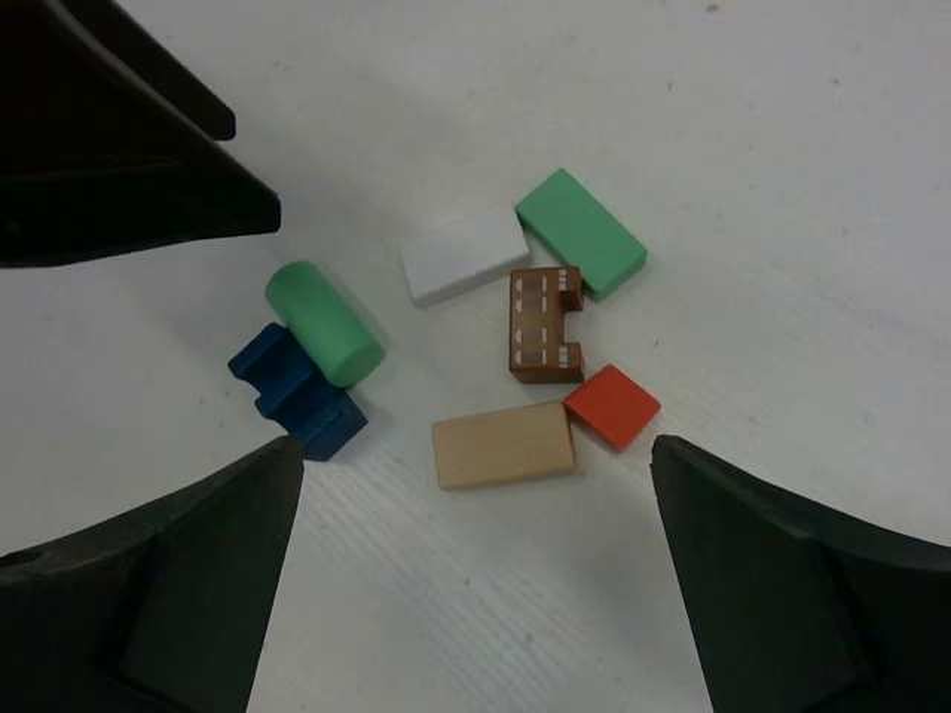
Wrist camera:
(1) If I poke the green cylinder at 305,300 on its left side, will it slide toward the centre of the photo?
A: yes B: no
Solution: A
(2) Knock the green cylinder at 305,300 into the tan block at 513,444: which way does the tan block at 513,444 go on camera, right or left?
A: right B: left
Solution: A
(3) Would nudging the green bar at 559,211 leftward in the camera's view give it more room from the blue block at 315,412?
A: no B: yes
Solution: A
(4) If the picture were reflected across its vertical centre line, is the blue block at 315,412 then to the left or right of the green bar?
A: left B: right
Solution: B
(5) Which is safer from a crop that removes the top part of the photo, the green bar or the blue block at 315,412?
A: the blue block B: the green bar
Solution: A
